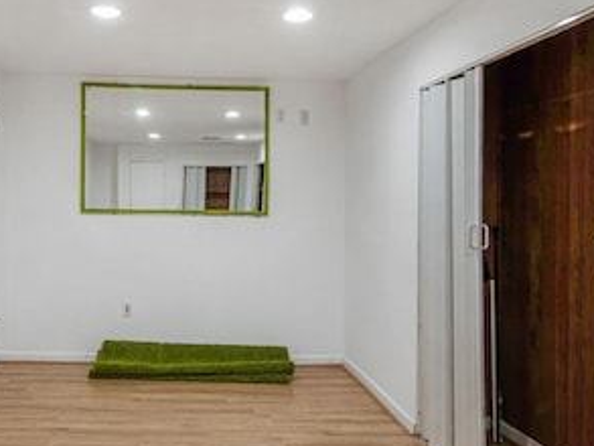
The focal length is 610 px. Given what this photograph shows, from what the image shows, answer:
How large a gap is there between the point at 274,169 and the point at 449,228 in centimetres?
231

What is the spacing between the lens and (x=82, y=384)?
4.42 meters

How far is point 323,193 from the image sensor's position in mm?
5476

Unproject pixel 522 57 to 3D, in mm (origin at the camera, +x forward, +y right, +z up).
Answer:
(3968, 1272, 956)

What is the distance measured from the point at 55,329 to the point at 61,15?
2.73m

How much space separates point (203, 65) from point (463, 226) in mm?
2521

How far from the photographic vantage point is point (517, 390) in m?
3.91

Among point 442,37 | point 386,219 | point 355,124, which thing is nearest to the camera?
point 442,37

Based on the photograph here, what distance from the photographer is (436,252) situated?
3.47 meters

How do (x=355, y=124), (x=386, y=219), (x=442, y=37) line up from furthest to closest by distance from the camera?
(x=355, y=124), (x=386, y=219), (x=442, y=37)

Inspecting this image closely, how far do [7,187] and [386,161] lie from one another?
3079 mm

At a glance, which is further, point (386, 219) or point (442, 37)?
point (386, 219)

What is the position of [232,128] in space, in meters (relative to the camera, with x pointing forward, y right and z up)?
(5.29, -0.58, 0.80)

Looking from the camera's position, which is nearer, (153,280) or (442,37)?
(442,37)

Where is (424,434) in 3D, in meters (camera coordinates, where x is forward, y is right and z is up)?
(3.68, 0.71, -1.24)

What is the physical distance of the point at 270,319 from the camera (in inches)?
211

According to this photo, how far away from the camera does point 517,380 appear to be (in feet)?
12.8

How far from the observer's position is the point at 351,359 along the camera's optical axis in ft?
17.2

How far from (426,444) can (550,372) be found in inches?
30.3

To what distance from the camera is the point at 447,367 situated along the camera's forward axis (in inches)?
133

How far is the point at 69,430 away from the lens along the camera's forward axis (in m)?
3.43

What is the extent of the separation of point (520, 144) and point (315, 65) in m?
1.68

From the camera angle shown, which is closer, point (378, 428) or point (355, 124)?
point (378, 428)
